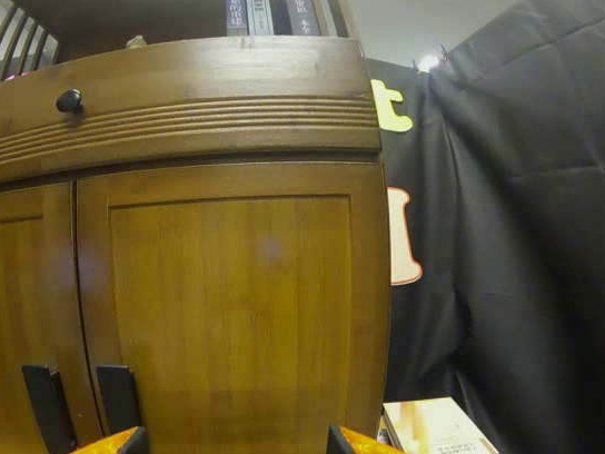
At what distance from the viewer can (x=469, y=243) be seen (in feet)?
3.35

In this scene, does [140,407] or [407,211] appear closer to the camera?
[140,407]

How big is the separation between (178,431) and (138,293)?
162mm

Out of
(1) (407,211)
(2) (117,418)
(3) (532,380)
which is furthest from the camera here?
(1) (407,211)

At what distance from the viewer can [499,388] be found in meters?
0.84

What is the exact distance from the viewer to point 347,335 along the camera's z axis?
0.987ft

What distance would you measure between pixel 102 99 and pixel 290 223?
0.23 metres

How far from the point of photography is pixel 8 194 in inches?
10.56

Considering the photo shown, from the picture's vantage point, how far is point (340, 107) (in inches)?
12.29

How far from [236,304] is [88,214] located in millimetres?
165

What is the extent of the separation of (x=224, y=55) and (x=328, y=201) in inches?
7.61

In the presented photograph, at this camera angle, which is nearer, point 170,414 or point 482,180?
point 170,414

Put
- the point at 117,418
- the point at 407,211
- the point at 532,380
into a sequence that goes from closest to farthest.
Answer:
1. the point at 117,418
2. the point at 532,380
3. the point at 407,211

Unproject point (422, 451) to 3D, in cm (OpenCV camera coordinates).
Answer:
(22.9, 41.6, 47.5)

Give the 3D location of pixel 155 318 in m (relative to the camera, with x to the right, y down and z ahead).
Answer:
(-0.128, 0.089, 0.282)

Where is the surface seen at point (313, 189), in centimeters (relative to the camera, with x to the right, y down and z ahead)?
(1.0, -3.6, 30.4)

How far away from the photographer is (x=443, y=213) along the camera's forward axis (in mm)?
1089

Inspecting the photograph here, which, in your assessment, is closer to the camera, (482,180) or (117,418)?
(117,418)

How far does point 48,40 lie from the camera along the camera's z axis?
0.63 meters

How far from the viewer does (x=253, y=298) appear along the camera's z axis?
0.29 meters

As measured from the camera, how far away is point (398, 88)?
1189mm

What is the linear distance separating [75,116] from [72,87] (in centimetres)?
4.4

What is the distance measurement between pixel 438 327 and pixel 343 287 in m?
0.87
